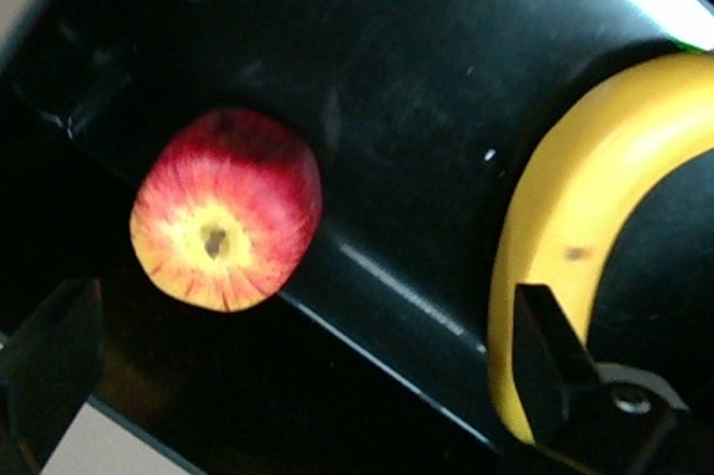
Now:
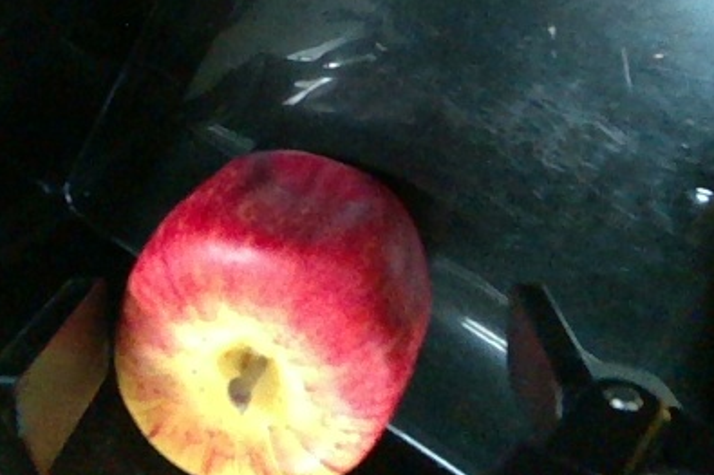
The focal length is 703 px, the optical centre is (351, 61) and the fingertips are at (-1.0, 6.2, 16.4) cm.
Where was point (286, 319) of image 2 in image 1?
[246, 204]
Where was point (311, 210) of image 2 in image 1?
[260, 144]
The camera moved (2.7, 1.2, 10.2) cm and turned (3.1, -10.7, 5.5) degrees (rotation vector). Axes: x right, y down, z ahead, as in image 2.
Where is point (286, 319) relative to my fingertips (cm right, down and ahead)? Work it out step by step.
Same point in image 1: (246, 204)
Lens distortion: small
Corrected for the turn = (246, 204) rotated by (-3.1, 10.7, -5.5) degrees = (393, 246)
Parallax in x = 393 - 286 = 107 px
Pixels from centre = 393 - 351 = 42 px
Depth = (focal length × move right - pixels from centre × move ahead) / parallax = (703 × 2.7 - 42 × 10.2) / 107 = (1898.1 - 428.4) / 107 = 1469.7 / 107 = 13.7 cm
Right of the camera = (x - centre x) × depth / focal length = (286 - 351) × 13.7 / 703 = -1.3 cm
Down from the camera = (y - centre y) × depth / focal length = (319 - 61) × 13.7 / 703 = 5.0 cm
From the fingertips = (right, down, depth) - fingertips = (-1.3, 5.0, 13.7) - (-1.0, 6.2, 16.4) = (-0.3, -1.2, -2.7) cm
Between the fingers? maybe
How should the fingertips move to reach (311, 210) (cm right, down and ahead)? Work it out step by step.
Same point in image 1: (260, 144)
Lens distortion: small
Corrected for the turn = (260, 144) rotated by (-3.1, 10.7, -5.5) degrees = (402, 184)
Parallax in x = 402 - 311 = 91 px
Pixels from centre = 402 - 351 = 51 px
Depth = (focal length × move right - pixels from centre × move ahead) / parallax = (703 × 2.7 - 51 × 10.2) / 91 = (1898.1 - 520.2) / 91 = 1377.9 / 91 = 15.1 cm
Right of the camera = (x - centre x) × depth / focal length = (311 - 351) × 15.1 / 703 = -0.9 cm
Down from the camera = (y - centre y) × depth / focal length = (210 - 61) × 15.1 / 703 = 3.2 cm
From the fingertips = (right, down, depth) - fingertips = (-0.9, 3.2, 15.1) - (-1.0, 6.2, 16.4) = (0.1, -3.0, -1.3) cm
Between the fingers? no
